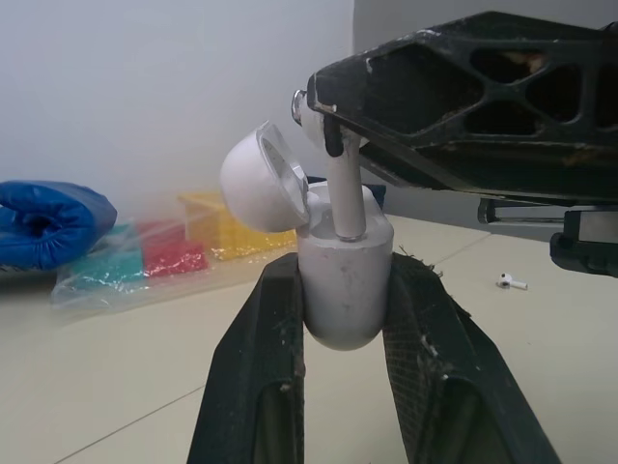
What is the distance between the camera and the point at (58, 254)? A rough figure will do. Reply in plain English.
Its depth is about 397 mm.
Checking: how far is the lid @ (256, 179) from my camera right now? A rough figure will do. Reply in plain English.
Somewhere near 68 mm.
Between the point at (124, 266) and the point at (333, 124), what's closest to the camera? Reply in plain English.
Looks like the point at (333, 124).
